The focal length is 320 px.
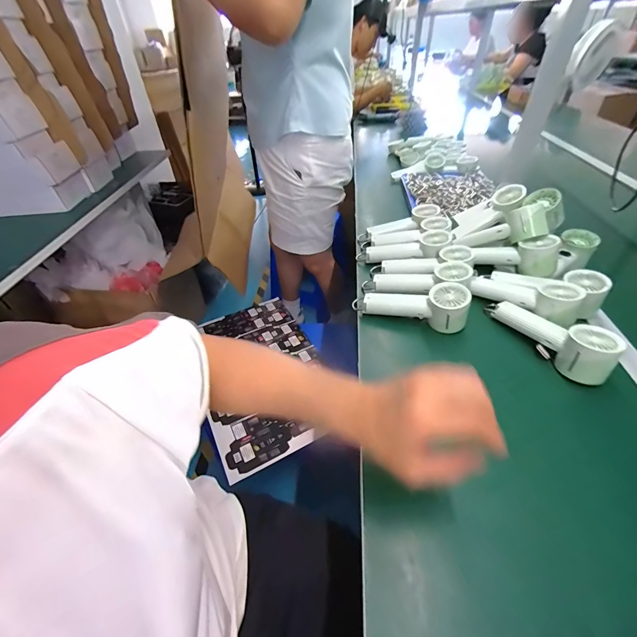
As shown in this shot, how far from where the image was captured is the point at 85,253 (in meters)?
1.401

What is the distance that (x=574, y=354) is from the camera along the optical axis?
0.452m

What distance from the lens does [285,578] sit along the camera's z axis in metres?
0.439

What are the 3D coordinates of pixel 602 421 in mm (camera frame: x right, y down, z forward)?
(387, 141, 436)

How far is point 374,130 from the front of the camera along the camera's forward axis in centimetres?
189.5

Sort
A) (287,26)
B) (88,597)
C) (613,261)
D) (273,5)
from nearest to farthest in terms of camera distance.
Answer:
(88,597) < (273,5) < (287,26) < (613,261)

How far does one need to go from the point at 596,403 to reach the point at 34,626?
1.966ft

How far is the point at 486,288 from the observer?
1.923 ft

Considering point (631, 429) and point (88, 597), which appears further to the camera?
point (631, 429)

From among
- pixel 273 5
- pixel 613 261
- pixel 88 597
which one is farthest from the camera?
pixel 613 261

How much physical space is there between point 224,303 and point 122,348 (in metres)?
1.933

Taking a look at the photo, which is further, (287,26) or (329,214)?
(329,214)

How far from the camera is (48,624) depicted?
15.3 centimetres

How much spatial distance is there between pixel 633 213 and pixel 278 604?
1364 mm

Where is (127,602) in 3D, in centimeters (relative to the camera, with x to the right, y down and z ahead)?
(-11.5, 17.0, 19.2)

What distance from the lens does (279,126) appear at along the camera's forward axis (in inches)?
34.79

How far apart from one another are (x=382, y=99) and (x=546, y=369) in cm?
222.6

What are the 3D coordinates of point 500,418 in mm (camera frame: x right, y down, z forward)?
(288, 159, 507)

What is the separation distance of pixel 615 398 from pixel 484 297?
0.759 ft

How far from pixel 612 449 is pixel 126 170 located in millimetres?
1553

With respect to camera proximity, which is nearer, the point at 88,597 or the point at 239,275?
the point at 88,597

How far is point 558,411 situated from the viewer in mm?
468

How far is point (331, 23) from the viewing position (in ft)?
2.414
